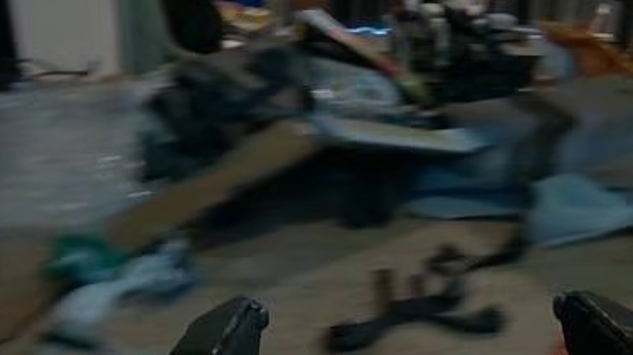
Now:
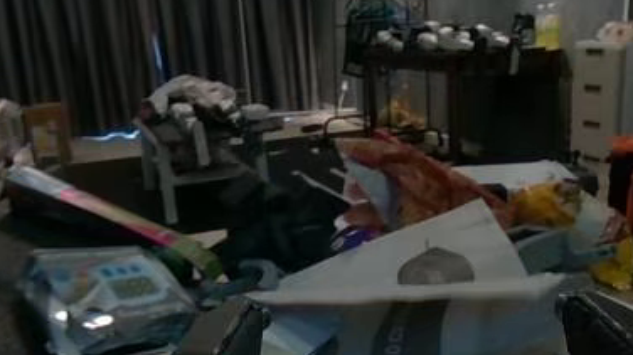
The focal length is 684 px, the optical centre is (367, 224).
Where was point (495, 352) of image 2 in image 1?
[596, 166]
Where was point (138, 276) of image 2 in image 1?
[376, 89]
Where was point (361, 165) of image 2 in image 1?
[551, 43]
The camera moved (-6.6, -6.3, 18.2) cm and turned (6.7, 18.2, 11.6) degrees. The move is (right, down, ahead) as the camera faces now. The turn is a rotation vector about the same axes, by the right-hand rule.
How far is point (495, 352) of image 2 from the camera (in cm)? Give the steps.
Same point in image 1: (596, 166)
Lens distortion: small
Without the rotation = (596, 166) rotated by (-6.7, -18.2, -11.6) degrees = (364, 226)
Parallax in x = 364 - 495 = -131 px
Pixels from centre = 364 - 367 = -3 px
Depth = (focal length * move right - pixels from centre * move ahead) / parallax = (684 * (-6.6) - (-3) * 18.2) / (-131) = (-4514.4 - (-54.6)) / (-131) = -4459.8 / (-131) = 34.0 cm
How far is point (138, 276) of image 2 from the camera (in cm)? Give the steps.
Same point in image 1: (376, 89)
Lens distortion: small
Without the rotation = (376, 89) rotated by (-6.7, -18.2, -11.6) degrees = (134, 189)
Parallax in y = 189 - 276 = -87 px
Pixels from centre = 189 - 224 = -35 px
Depth = (focal length * move down - pixels from centre * move ahead) / parallax = (684 * (-6.3) - (-35) * 18.2) / (-87) = (-4309.2 - (-637)) / (-87) = -3672.2 / (-87) = 42.2 cm
